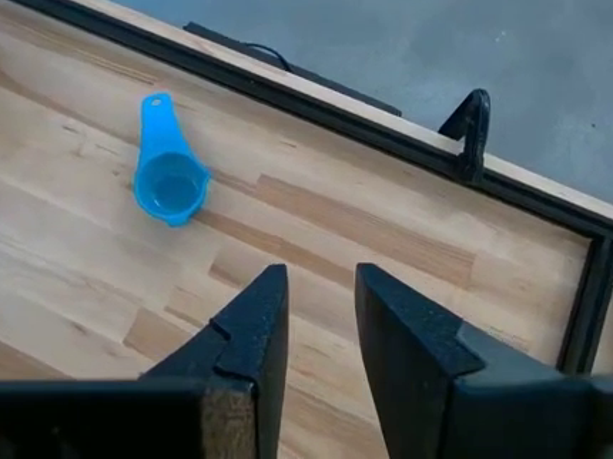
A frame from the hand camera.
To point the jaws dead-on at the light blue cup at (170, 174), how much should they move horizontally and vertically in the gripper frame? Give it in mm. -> 119 millimetres left, then 74 millimetres down
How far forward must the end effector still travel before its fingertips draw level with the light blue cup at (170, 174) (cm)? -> 32.9 centimetres
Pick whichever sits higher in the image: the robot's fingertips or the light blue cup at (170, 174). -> the light blue cup at (170, 174)
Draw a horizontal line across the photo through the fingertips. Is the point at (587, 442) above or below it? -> below
